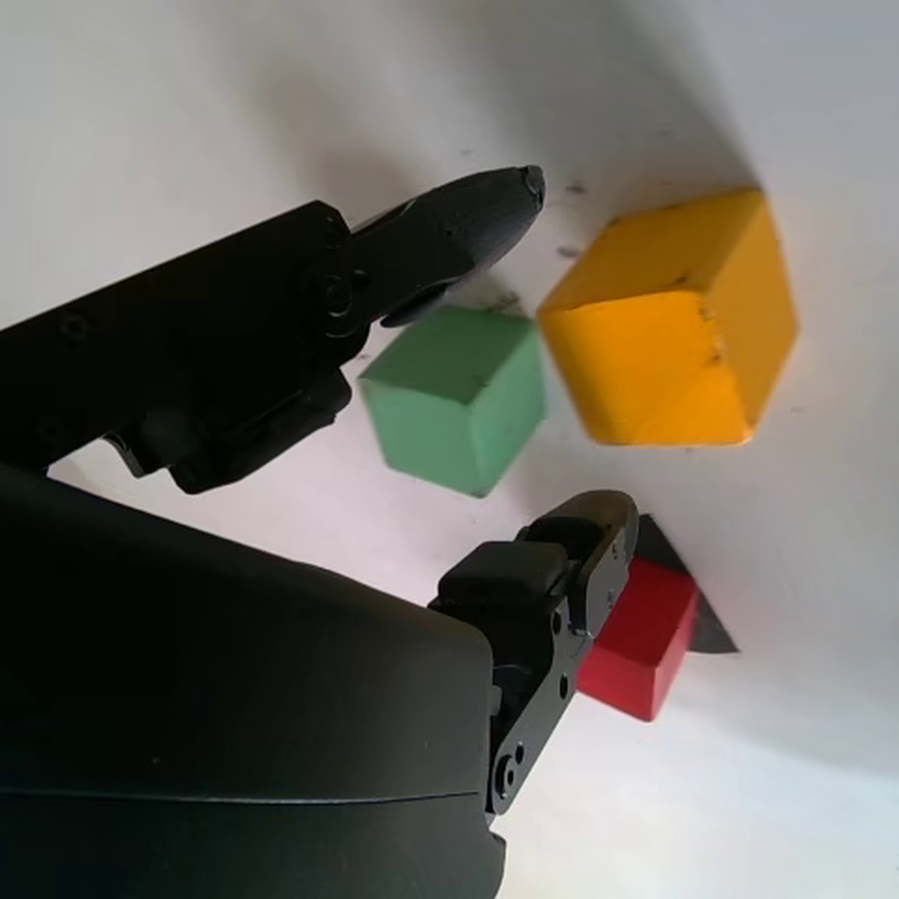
(1) Taking the top-left corner as the origin, which would have the maximum y pixel coordinate, the green block at [456, 392] or the red block at [630, 669]?
Solution: The red block.
(2) Would rotating the camera to the left push the red block at [630, 669] further from the centre of view?
Solution: Yes.
(3) With pixel x growing to the right, is the x of the green block at [456, 392] minus the x of the red block at [630, 669] positive or negative?
Solution: Negative.
